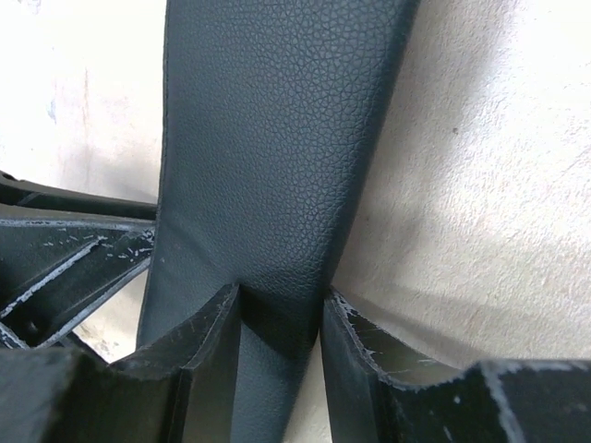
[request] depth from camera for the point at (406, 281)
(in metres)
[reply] 0.143 m
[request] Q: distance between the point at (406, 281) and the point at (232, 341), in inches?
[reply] 3.0 in
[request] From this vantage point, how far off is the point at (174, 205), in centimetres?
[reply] 16.1 cm
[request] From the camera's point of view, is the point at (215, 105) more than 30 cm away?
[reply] No
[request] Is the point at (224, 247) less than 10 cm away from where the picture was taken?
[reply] No
